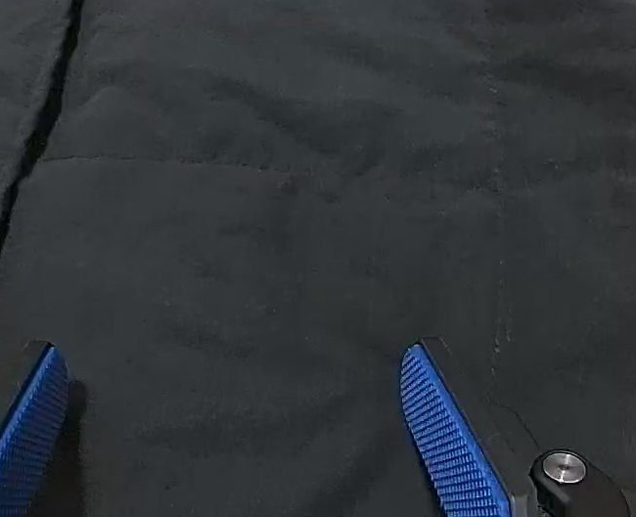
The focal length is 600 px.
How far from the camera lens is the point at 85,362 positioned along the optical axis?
11.5 cm

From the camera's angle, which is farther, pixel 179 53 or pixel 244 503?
pixel 179 53

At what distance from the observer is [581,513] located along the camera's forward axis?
69 millimetres

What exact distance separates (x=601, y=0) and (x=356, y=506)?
136mm

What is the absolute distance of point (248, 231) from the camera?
12.7 centimetres

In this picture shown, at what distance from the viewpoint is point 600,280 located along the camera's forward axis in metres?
0.11

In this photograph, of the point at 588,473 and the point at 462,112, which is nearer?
the point at 588,473

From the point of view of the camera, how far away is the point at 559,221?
0.402 feet

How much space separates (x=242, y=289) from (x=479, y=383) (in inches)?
1.97

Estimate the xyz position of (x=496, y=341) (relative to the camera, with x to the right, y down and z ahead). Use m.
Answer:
(0.035, 0.016, 0.113)

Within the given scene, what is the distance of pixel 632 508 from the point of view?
2.98 inches

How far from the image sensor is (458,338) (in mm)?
114

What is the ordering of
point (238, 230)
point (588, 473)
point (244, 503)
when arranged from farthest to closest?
point (238, 230) > point (244, 503) > point (588, 473)

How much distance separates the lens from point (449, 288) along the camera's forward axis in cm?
11.9

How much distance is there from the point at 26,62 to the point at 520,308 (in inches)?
5.76

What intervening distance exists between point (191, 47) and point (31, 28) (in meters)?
0.06

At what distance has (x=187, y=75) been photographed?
14.6cm

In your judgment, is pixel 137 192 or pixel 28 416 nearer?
pixel 28 416

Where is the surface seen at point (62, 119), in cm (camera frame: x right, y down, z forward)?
(-6.7, -3.6, 14.6)

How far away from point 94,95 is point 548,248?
4.65 inches

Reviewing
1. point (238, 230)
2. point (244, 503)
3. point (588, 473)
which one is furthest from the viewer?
point (238, 230)

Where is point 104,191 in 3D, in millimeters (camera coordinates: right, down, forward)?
(-50, -15, 134)
